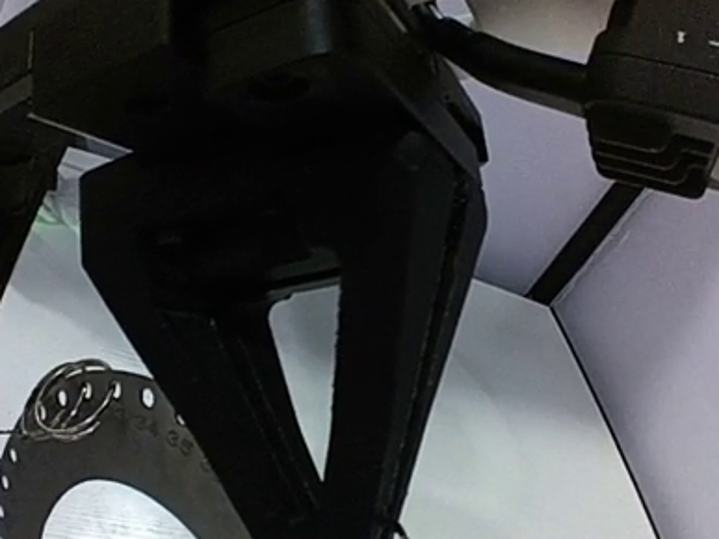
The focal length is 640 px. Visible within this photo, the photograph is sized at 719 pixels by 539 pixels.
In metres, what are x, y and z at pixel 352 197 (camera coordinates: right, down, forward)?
(-0.001, -0.010, 0.088)

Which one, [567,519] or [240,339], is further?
[567,519]

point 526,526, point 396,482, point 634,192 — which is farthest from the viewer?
point 634,192

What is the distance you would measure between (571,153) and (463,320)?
0.29 meters

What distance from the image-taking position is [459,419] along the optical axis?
633 mm

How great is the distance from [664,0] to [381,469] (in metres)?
0.08

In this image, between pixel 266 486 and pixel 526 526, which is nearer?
pixel 266 486

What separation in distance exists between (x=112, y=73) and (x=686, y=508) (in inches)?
29.97

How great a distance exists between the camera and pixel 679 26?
0.08 m

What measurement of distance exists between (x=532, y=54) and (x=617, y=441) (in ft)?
2.59

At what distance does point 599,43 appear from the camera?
0.08 metres

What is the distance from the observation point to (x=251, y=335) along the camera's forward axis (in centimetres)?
11.3

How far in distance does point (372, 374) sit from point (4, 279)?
0.49 meters

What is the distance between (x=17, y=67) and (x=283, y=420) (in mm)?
73

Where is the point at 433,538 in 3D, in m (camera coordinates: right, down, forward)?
(0.062, 0.220, 0.488)

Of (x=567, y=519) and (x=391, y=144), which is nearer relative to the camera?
(x=391, y=144)

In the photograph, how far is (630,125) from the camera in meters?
0.08

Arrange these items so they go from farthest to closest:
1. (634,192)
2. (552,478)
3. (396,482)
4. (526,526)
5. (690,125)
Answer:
1. (634,192)
2. (552,478)
3. (526,526)
4. (396,482)
5. (690,125)

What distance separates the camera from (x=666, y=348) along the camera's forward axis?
753 mm

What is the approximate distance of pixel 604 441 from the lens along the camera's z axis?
2.407 ft

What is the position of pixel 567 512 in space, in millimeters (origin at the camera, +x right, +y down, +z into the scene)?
(216, 245, 595)

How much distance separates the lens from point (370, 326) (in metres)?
0.09

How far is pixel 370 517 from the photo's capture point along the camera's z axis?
0.314ft
